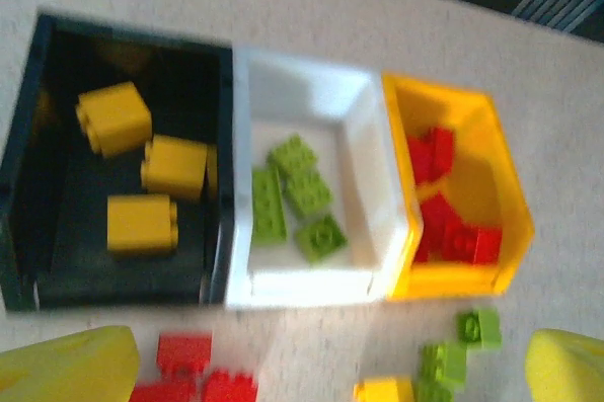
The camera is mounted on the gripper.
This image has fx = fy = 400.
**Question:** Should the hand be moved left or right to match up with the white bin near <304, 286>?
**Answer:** Left, no doubt.

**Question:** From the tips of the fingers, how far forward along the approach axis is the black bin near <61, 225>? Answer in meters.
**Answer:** Roughly 0.162 meters.

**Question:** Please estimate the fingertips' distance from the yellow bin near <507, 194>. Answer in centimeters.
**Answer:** 29.4 centimeters, roughly.

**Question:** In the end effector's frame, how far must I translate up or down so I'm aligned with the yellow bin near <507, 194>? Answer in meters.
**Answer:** Go 0.074 meters down.

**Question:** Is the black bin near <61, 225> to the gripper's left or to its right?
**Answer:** Left!

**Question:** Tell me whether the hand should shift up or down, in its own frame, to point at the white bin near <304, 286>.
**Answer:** Move down.

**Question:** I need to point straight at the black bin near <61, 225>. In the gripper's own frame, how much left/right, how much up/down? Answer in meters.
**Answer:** The gripper should go 0.186 meters left and 0.063 meters down.

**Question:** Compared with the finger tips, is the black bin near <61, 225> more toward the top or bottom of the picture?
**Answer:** The black bin near <61, 225> is closer to the top edge than the finger tips.

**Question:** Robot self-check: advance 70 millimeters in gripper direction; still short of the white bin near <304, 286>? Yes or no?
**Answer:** yes

